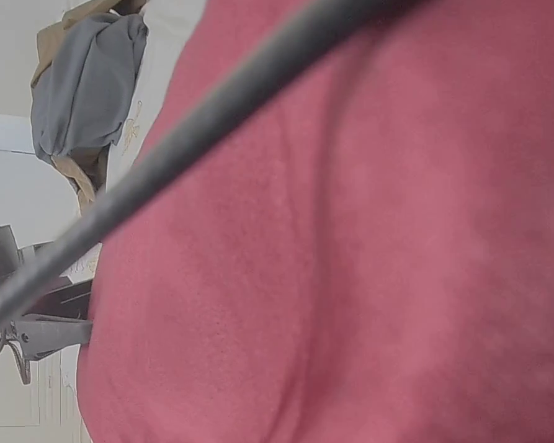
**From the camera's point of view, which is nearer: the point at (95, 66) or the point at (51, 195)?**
The point at (95, 66) is nearer.

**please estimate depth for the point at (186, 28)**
It's roughly 32.3 centimetres from the lens.

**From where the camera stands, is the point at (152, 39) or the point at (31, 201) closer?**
It looks like the point at (152, 39) is nearer.

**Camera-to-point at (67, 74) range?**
Looks like 41.9 centimetres.

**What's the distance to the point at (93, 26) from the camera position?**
That's 42.9 centimetres.

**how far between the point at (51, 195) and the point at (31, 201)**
Close to 20.6 centimetres.

